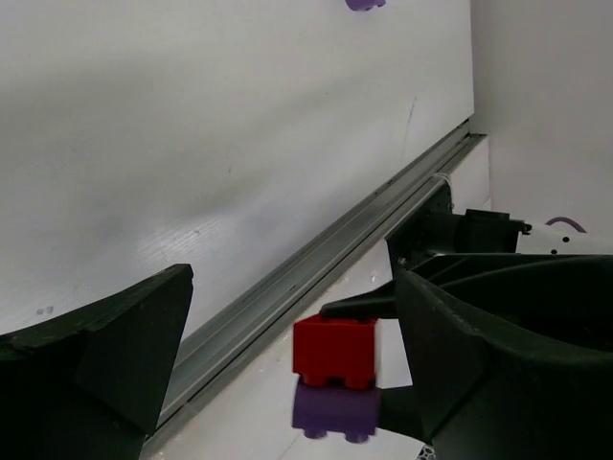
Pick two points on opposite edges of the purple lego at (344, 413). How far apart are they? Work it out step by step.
Physical span ≈ 3.2 cm
Endpoints: (294, 408), (378, 417)
Span in the image = √((378 - 294)² + (417 - 408)²) = 84 px
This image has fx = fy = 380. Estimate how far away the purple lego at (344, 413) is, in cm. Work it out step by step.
Distance = focal length · physical span / span in the image = 380 · 3.2 / 84 = 14.5 cm
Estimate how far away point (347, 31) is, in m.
0.40
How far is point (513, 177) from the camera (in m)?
0.74
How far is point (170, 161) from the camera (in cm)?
27.7
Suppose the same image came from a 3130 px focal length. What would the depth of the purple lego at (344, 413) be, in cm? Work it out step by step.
Distance = focal length · physical span / span in the image = 3130 · 3.2 / 84 = 119.2 cm
